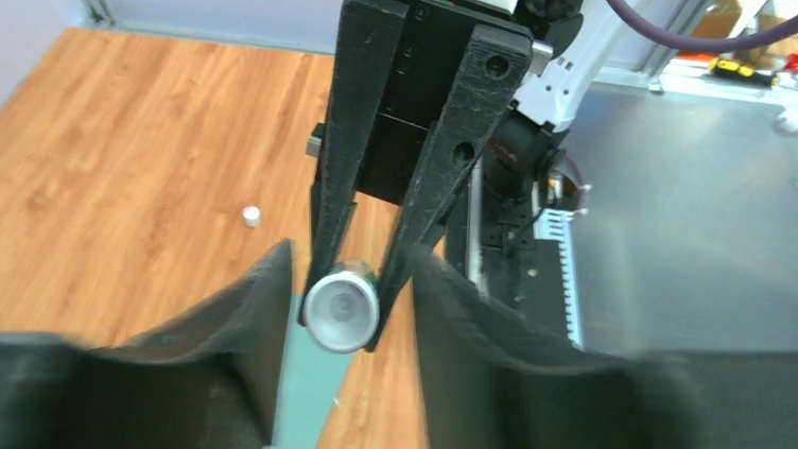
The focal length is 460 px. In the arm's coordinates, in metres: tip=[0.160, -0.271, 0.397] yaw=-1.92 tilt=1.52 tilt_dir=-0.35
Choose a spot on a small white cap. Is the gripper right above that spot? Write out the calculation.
Small white cap: pixel (340, 303)
Going straight down, the gripper lands at: (363, 439)
Error right in the image ≈ -0.002 m
Error up in the image ≈ -0.026 m (measured in the arm's xy plane; from this camera angle, the point appears above the landing spot)
Image right, in the arm's axes = (cos(yaw), sin(yaw)) = (cos(-1.92), sin(-1.92)) = (-0.342, -0.940)
Image up, in the arm's axes = (-sin(yaw), cos(yaw)) = (0.940, -0.342)
Move = error right × image right + error up × image up = -0.002 × (-0.342, -0.940) + (-0.026) × (0.940, -0.342) = (-0.024, 0.011) m
New position = tip + move = (0.160, -0.271) + (-0.024, 0.011) = (0.136, -0.260) m
Distance to move = √((-0.024)² + 0.011²) = 0.026 m
Lined up (within 0.02 m)? 0.026 ≥ 0.02, so no
